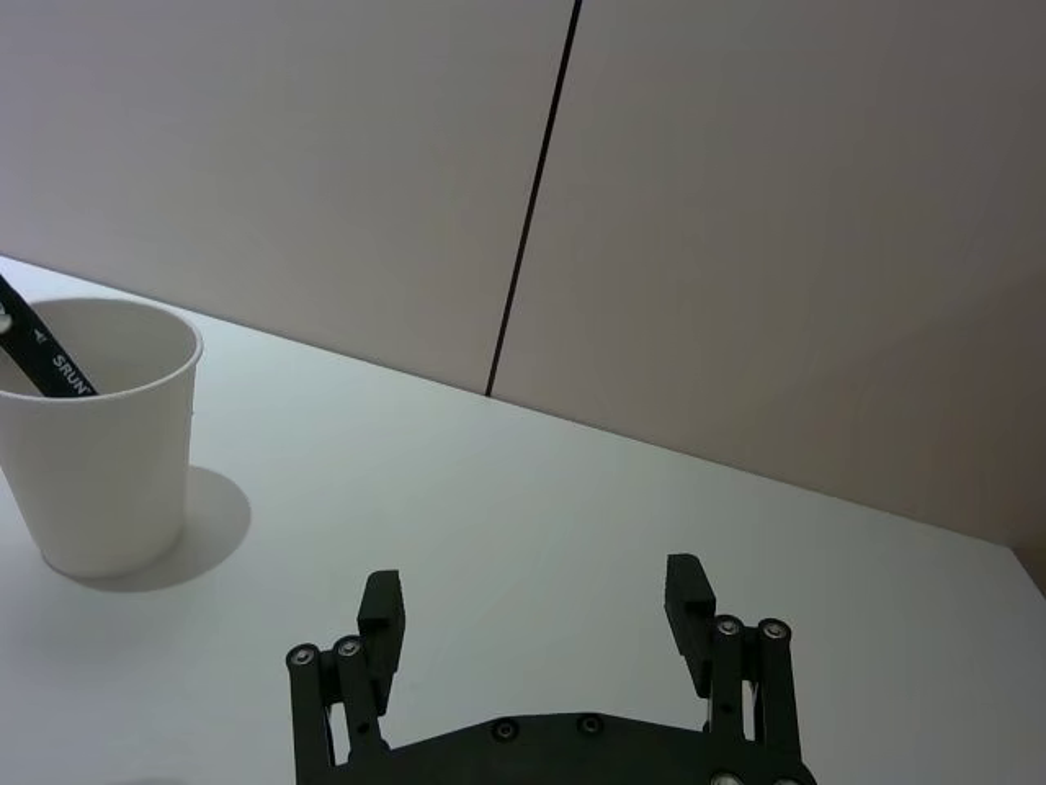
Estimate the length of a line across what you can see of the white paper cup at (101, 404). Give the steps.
Physical span ≈ 13.0 cm
Edges: (101, 300), (101, 576)
Apparent span = 576 − 300 = 276 px
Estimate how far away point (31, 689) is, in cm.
26.6
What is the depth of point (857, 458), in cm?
47.3
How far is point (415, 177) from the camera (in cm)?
43.9
